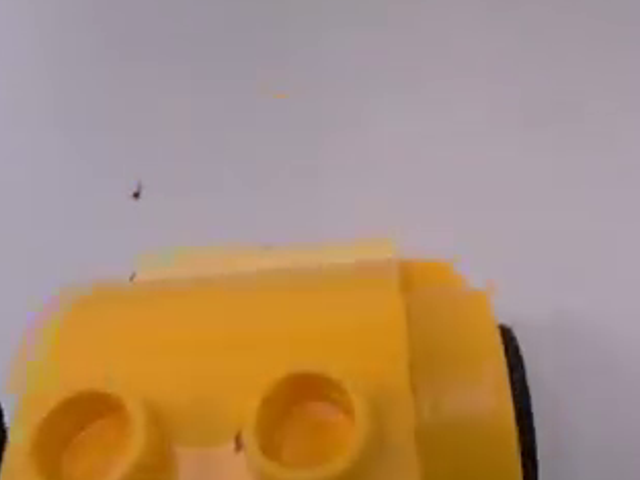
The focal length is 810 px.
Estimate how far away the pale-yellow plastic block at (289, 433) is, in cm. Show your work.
Real size ≈ 4.4 cm
Edge pixels: (11, 433), (515, 433)
Apparent size = 515 − 11 = 504 px
Depth = focal length × real size ÷ apparent size = 810 × 4.4 ÷ 504 = 7.1 cm
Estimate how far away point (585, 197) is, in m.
0.146
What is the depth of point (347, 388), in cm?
6.6
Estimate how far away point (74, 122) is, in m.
0.166
